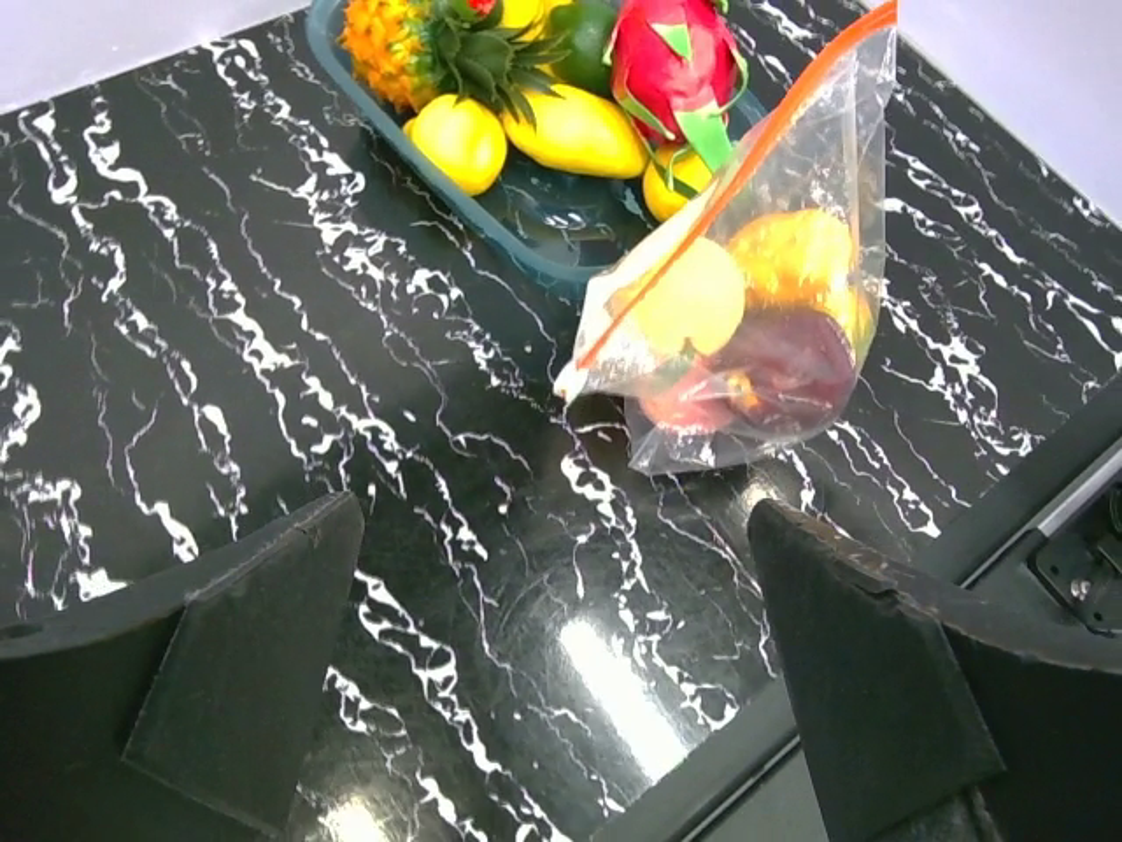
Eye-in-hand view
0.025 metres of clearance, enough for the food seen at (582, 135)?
No.
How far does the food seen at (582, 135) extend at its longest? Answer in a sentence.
I'd put the food seen at (582, 135) at 0.092 metres.
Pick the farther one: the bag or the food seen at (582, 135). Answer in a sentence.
My answer is the food.
